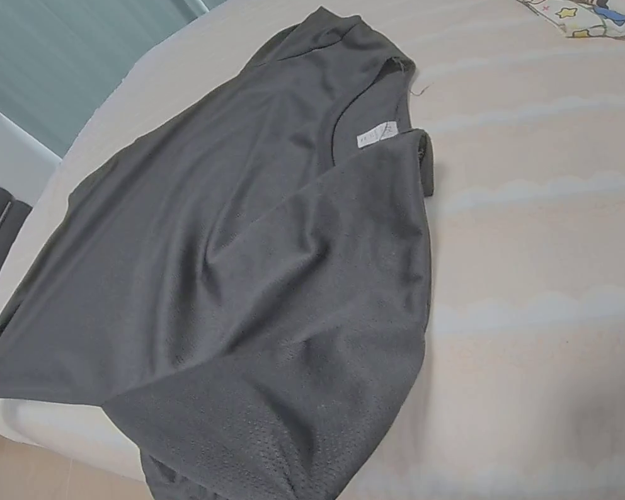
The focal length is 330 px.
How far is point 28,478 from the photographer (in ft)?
2.68

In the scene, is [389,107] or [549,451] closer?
[549,451]

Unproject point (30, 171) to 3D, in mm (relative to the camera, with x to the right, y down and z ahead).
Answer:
(-2008, -691, 1939)

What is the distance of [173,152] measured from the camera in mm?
390

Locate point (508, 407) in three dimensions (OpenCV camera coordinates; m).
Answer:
(0.086, 0.063, 0.118)

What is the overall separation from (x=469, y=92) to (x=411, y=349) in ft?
0.70

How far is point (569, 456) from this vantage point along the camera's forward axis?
0.322ft

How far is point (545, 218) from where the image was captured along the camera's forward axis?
160 millimetres

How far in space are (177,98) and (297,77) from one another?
12.39 inches

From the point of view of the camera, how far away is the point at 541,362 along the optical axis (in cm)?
12.2

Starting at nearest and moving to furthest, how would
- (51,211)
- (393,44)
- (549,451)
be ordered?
(549,451) → (393,44) → (51,211)

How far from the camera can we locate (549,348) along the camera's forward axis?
123mm

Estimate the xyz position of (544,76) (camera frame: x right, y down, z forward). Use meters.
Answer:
(0.180, -0.146, 0.223)

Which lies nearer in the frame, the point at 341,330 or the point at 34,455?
the point at 341,330

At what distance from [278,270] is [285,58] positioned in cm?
33.0

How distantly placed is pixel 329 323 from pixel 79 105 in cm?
243.9

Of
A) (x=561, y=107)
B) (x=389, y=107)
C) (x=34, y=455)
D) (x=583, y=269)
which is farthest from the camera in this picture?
(x=34, y=455)

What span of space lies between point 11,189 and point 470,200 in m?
2.73

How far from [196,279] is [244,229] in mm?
50

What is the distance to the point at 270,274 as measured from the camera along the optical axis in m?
0.19

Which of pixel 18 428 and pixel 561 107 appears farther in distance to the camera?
pixel 18 428

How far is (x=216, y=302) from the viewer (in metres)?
0.21

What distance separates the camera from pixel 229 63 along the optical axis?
0.54 m
